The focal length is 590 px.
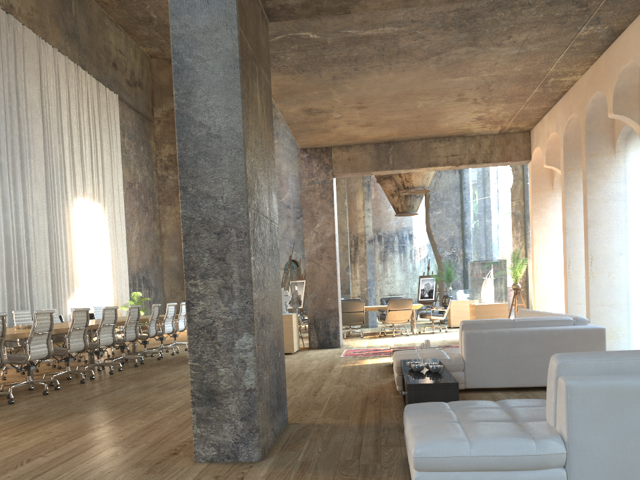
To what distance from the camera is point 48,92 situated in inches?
695

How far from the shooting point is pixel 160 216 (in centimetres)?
2609

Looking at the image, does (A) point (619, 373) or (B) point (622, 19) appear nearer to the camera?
(A) point (619, 373)

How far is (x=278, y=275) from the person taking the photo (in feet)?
15.6

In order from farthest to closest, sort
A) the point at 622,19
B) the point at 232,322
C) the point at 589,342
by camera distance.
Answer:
the point at 622,19
the point at 589,342
the point at 232,322

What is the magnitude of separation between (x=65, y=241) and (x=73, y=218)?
0.93 meters

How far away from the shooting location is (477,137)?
11352mm

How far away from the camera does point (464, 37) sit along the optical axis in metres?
7.03

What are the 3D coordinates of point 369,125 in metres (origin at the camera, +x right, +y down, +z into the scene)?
(0.82, -1.90, 10.30)

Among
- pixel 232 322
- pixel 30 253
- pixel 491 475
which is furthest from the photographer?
pixel 30 253

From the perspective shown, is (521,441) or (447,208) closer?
(521,441)

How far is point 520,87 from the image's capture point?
8849 mm

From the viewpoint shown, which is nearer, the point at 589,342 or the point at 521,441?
the point at 521,441

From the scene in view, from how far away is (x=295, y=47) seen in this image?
7042mm

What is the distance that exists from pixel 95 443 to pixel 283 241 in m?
21.3

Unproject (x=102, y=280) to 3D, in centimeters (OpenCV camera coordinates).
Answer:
(-729, 134, 1973)

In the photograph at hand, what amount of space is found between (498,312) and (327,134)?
4516 mm

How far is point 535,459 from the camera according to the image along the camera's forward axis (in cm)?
257

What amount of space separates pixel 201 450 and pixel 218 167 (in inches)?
71.7

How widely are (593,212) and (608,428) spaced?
20.7 feet

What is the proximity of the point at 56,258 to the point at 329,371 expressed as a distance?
39.4 ft

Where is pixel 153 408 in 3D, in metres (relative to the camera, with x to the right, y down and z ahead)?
(-1.65, 1.66, 5.68)

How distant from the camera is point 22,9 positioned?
17.1 meters
